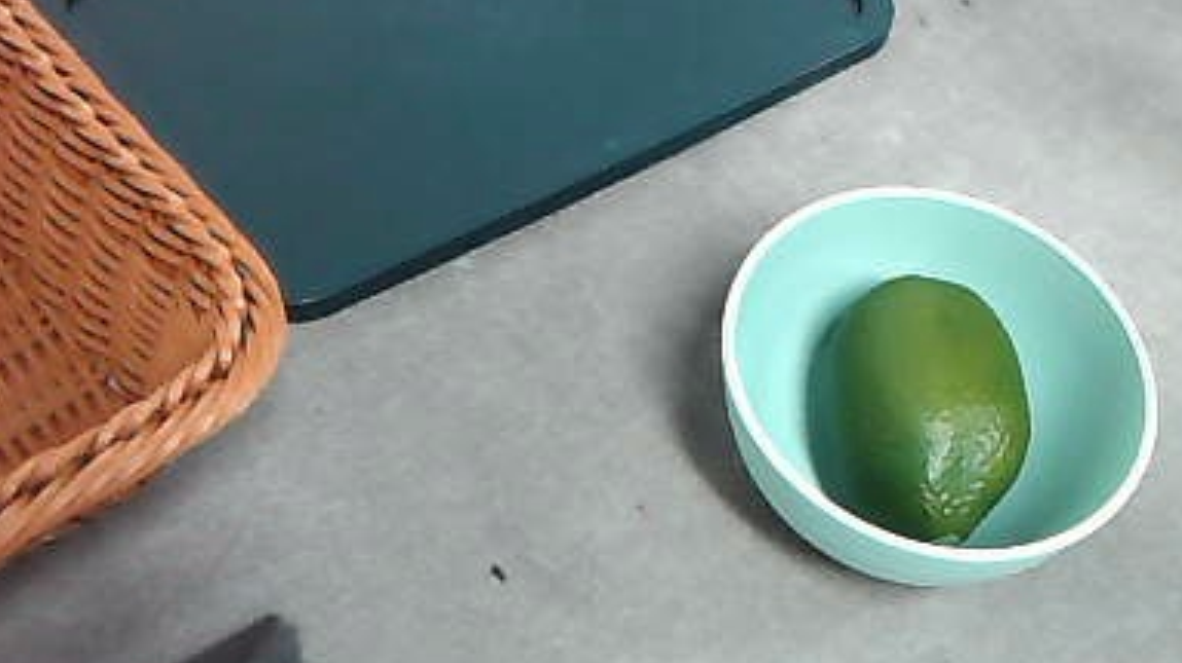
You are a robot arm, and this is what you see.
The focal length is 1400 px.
Please work out how wide the avocado is.
[1] 9.1 cm
[2] 5.3 cm
2
please estimate depth for the wicker basket
[1] 56.6 cm
[2] 37.8 cm
2
Which is farther out, the teal bowl or the dark flat tray?
[1] the dark flat tray
[2] the teal bowl
1
Estimate how far from the lens the avocado is.
[1] 38.2 cm
[2] 78.2 cm
1
